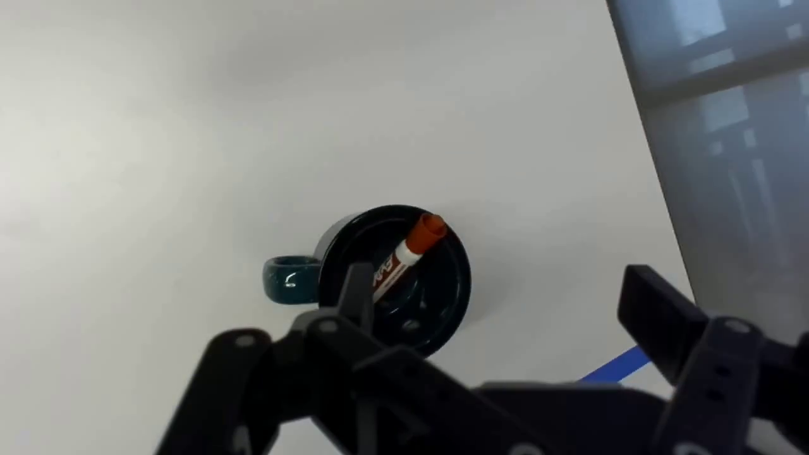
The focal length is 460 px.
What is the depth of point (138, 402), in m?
0.339
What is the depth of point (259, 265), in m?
0.360
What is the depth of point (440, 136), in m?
0.399
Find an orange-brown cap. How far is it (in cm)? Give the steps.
Pixel: (428, 231)
Edges: (412, 252), (439, 216)
Apparent size = √((439 − 412)² + (252 − 216)²) = 45 px
Real size ≈ 2.9 cm
Distance = focal length × real size ÷ apparent size = 460 × 2.9 ÷ 45 = 29.6 cm
